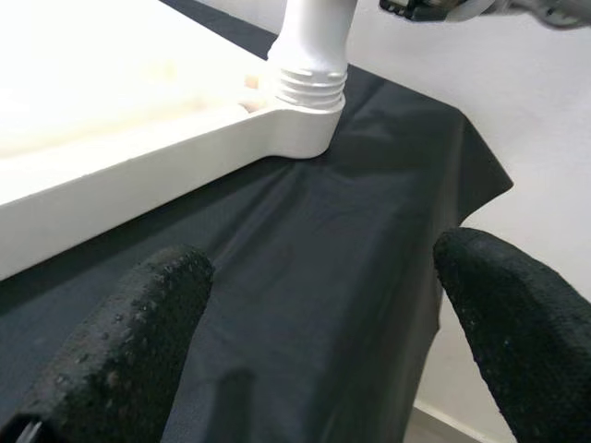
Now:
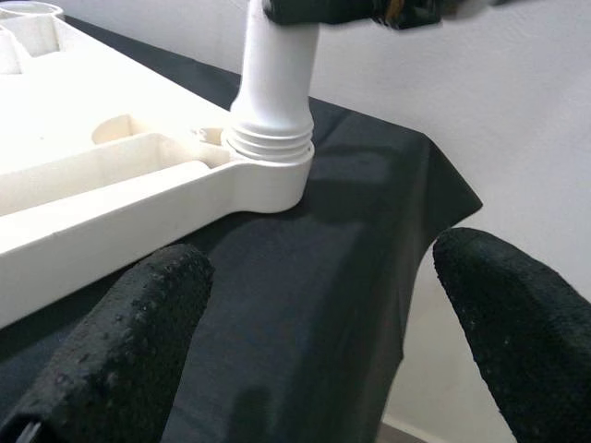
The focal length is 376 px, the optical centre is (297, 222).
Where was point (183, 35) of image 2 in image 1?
out of view
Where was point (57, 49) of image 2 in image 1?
out of view
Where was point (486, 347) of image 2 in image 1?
on the gripper
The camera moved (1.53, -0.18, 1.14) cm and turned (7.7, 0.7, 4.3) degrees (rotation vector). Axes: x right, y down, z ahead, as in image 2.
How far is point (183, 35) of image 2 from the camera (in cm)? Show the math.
Same point in image 1: out of view, so can't triangulate
Estimated depth ≈ 55.2 cm
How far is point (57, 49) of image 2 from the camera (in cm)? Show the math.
Same point in image 1: out of view, so can't triangulate
Estimated depth ≈ 39.6 cm
